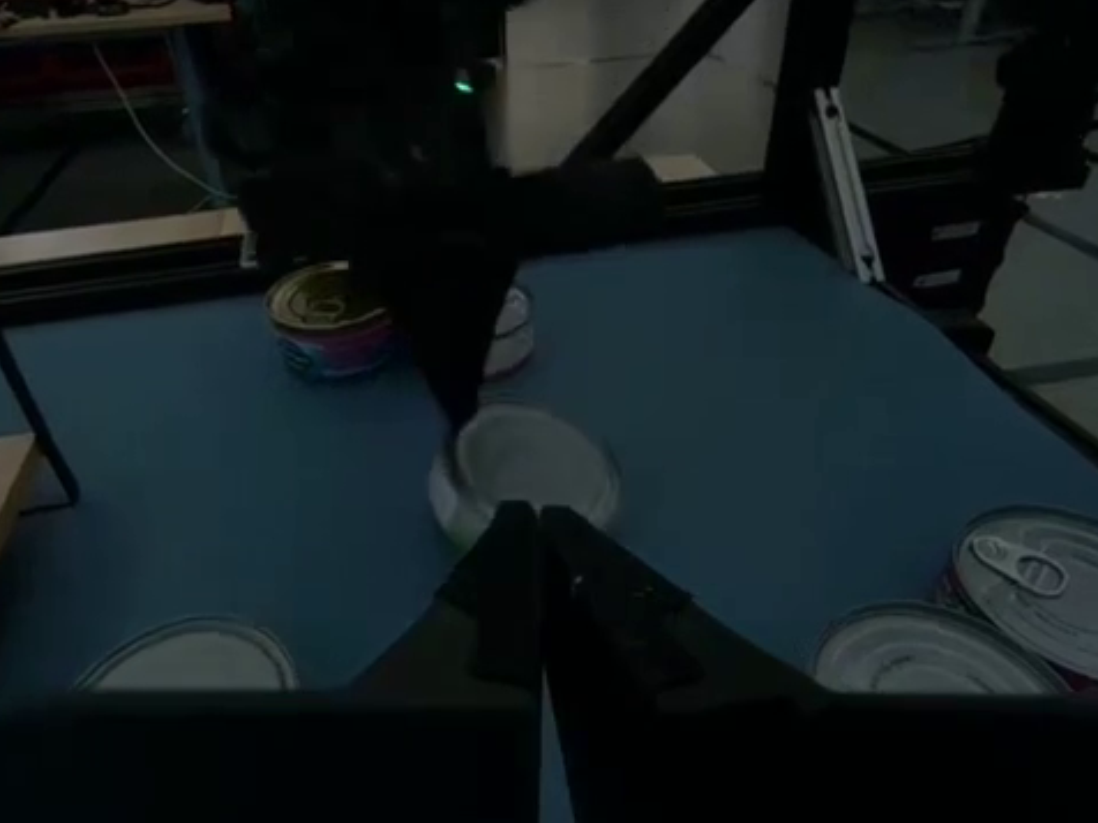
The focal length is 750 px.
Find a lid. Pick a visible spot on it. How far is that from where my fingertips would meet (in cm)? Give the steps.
Where the fingertips would meet: pixel (551, 545), depth ~ 11.0 cm
Lid: pixel (905, 648), depth ~ 26.3 cm
Forward = object depth - fingertip depth = 26.3 - 11.0 = 15.3 cm
Right of the fingertips ~ 14.0 cm
Down from the fingertips ~ 6.4 cm
Straight-line distance = sqrt(forward**2 + right**2 + down**2) = sqrt(15.3**2 + 14.0**2 + 6.4**2) = 21.7 cm
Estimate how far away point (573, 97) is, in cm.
360.7
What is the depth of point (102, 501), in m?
0.392
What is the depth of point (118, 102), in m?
3.209
